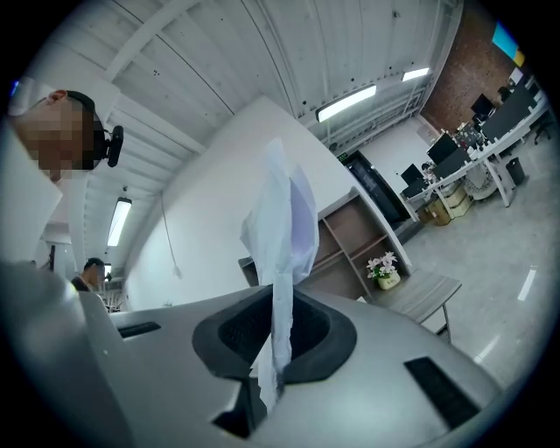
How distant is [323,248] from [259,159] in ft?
2.866

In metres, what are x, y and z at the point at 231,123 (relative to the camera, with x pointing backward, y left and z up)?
(-1.267, 0.565, 1.120)

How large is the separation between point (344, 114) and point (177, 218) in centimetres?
315.6

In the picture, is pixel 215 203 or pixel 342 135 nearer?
pixel 215 203

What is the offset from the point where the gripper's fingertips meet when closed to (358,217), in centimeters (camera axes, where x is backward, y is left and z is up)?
(-67.1, -50.1, 8.0)

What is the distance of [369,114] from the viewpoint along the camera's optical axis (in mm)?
2099

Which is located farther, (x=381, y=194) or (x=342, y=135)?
(x=381, y=194)

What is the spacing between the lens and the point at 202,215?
121.3 centimetres

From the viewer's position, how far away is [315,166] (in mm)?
910

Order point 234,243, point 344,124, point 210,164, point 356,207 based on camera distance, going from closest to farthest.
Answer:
point 356,207 → point 234,243 → point 210,164 → point 344,124

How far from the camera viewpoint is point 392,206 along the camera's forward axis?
109.05 inches

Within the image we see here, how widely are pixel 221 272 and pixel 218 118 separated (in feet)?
5.538

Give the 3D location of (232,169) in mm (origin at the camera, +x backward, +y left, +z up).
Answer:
(-1158, 455, 490)

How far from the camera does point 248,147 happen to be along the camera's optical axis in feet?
3.702

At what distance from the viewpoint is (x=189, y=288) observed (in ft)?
3.893

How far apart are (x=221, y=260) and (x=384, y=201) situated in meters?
3.761

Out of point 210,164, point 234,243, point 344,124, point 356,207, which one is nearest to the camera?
point 356,207

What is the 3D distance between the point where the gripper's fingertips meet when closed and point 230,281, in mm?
1109

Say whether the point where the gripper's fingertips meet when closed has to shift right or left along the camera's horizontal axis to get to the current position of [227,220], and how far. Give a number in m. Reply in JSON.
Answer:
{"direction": "left", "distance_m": 0.459}

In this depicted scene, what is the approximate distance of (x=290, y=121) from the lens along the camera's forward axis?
1024 millimetres

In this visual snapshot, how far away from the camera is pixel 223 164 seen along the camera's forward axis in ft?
3.956

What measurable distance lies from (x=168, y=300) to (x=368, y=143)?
5.302m

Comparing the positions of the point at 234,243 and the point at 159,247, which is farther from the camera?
the point at 159,247

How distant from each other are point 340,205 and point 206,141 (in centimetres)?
166.9

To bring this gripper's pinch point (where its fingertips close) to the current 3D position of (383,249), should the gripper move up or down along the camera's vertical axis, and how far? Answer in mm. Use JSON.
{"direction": "down", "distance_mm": 121}

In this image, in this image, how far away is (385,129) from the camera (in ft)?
8.405

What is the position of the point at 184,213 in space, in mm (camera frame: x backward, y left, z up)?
(-1321, 1102, 87)
